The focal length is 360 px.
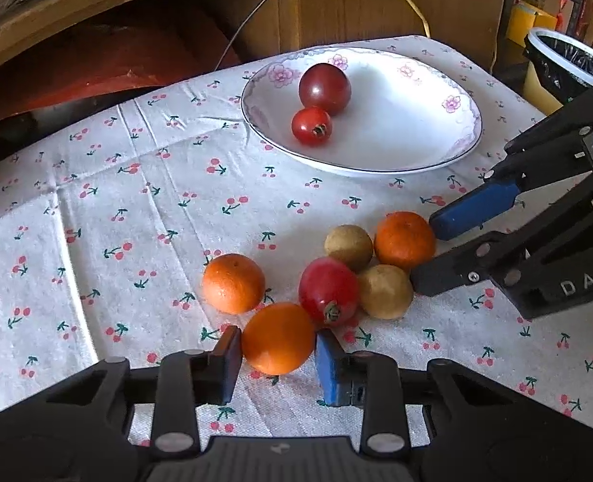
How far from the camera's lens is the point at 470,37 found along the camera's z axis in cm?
46.7

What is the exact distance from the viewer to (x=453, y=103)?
0.26 meters

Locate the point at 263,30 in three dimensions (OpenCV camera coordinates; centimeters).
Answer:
(-3.8, -25.6, 38.2)

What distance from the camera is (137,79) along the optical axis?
28.7 centimetres

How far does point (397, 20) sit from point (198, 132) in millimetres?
301

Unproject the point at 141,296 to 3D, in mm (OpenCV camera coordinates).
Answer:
(-84, 30, 181)

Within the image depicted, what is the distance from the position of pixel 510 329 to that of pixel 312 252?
0.12 m

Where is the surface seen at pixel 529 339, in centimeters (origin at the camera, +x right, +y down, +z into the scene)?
(13.0, 5.3, 16.4)

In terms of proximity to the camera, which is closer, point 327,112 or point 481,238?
point 481,238

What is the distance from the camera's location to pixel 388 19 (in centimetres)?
37.3

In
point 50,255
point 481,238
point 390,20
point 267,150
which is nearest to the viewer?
point 481,238

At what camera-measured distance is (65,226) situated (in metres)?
0.21

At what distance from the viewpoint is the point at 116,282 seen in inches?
7.33

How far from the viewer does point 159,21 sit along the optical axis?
361 mm

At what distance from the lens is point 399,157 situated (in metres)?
0.24

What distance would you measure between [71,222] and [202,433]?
0.17 metres

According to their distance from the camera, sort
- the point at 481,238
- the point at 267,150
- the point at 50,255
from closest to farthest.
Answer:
the point at 481,238 < the point at 50,255 < the point at 267,150

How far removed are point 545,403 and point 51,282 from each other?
291mm

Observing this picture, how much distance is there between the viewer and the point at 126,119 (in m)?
0.28

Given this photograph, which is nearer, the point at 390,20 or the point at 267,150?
the point at 267,150

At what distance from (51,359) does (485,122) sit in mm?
374

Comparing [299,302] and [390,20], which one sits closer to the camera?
[299,302]

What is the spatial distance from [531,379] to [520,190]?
0.10 meters
